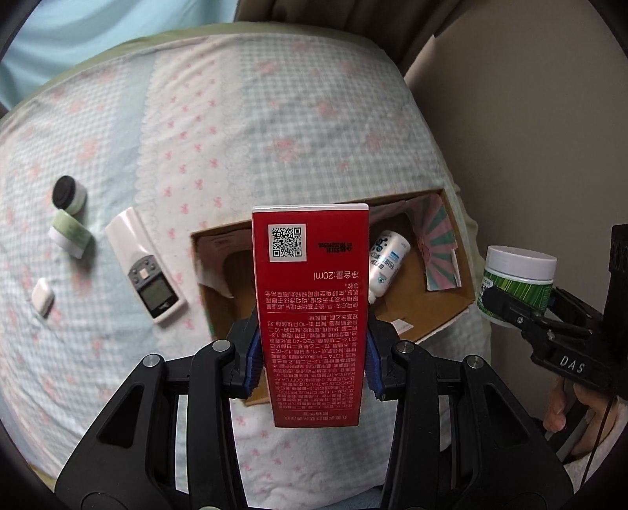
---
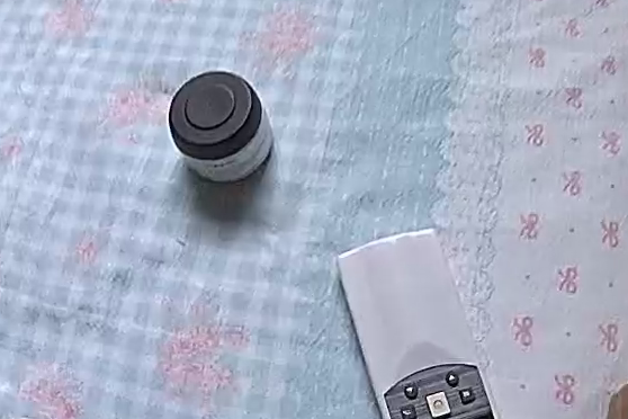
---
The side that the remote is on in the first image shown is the left.
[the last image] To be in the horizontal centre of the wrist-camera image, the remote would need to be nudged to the left.
